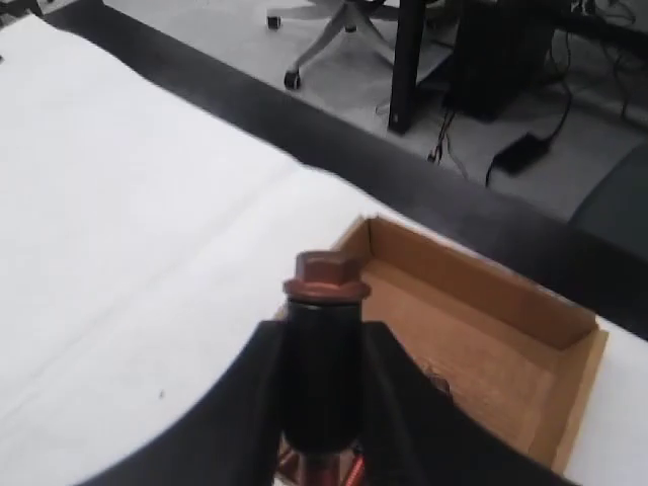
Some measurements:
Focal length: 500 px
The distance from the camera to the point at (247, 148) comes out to 44 cm.
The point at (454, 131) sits 152 cm from the camera.
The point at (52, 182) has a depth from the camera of 41 cm.
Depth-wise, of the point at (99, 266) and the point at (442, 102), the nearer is the point at (99, 266).
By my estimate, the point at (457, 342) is 31 cm from the camera.
